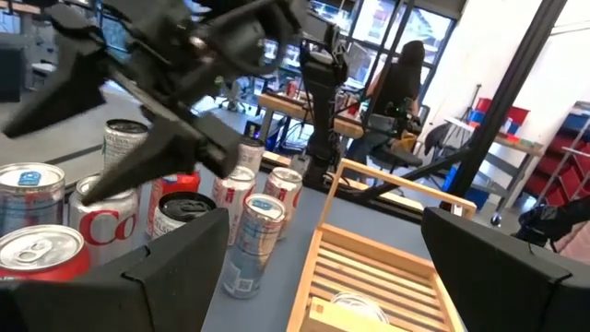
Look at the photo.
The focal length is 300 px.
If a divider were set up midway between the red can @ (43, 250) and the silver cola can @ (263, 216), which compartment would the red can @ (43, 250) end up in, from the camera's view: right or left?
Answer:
Left
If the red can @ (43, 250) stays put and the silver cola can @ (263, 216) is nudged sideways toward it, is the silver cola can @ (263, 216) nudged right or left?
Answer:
Left
